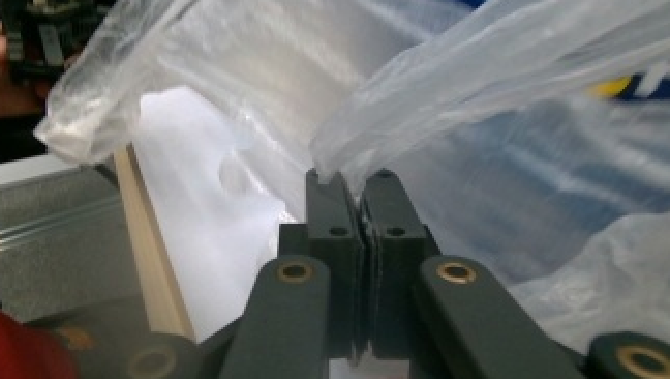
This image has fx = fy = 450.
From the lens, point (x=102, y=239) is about 1.305 m away.
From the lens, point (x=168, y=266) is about 0.334 m away.
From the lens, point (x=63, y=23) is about 0.303 m away.
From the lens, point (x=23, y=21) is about 0.291 m away.
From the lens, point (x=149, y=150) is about 0.435 m away.
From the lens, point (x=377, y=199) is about 0.095 m away.
